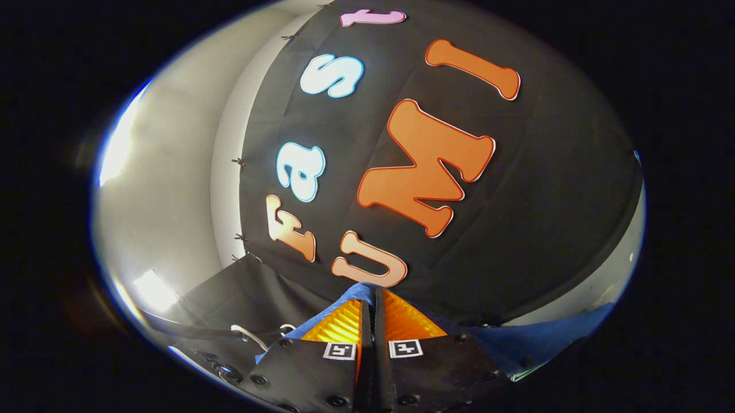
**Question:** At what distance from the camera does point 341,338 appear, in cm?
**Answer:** 7.1 centimeters

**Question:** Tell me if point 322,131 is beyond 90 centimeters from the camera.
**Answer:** no

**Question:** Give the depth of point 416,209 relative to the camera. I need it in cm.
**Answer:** 51.3 centimeters

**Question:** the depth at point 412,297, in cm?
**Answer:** 70.7 centimeters

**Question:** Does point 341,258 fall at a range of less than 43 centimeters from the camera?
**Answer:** no

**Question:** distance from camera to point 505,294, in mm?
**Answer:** 574 millimeters

